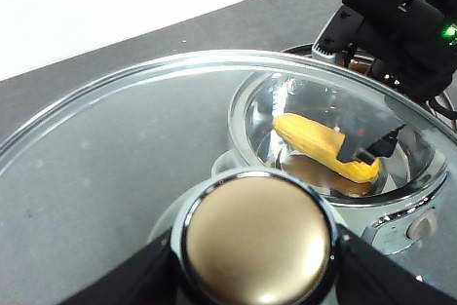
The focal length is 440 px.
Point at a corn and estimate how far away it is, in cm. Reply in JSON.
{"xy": [310, 137], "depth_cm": 47.9}
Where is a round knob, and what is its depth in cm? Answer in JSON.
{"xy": [258, 238], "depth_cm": 10.6}
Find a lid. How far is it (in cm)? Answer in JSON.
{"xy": [69, 198], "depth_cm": 54.9}
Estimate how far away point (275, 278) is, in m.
0.100
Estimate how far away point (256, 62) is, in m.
0.260
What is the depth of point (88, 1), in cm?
70.8
